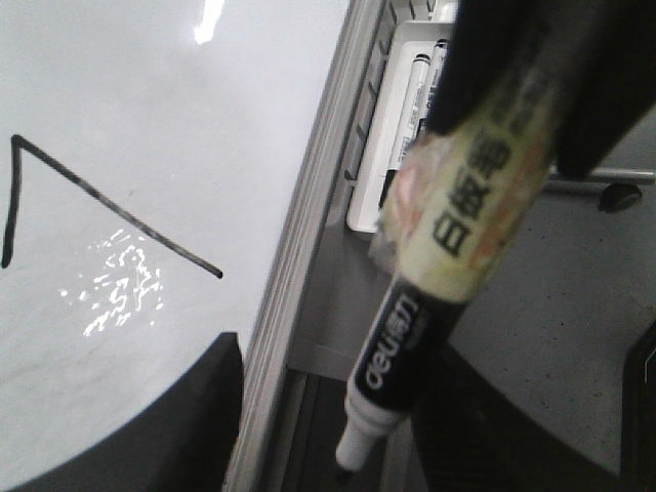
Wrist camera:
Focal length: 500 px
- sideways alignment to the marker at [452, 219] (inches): right by 0.8
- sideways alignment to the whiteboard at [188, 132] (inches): left by 2.4
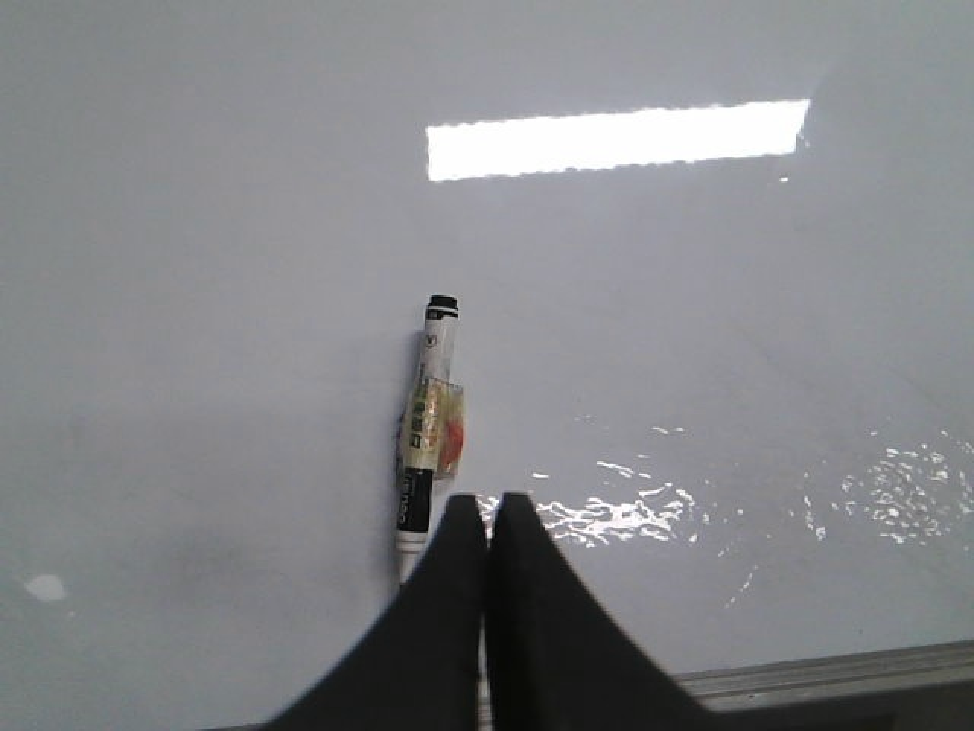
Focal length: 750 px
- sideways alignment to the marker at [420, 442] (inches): left by 1.1
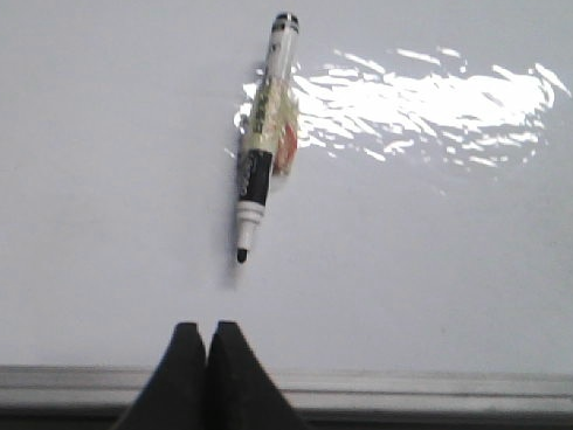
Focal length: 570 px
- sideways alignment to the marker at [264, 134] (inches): right by 1.3
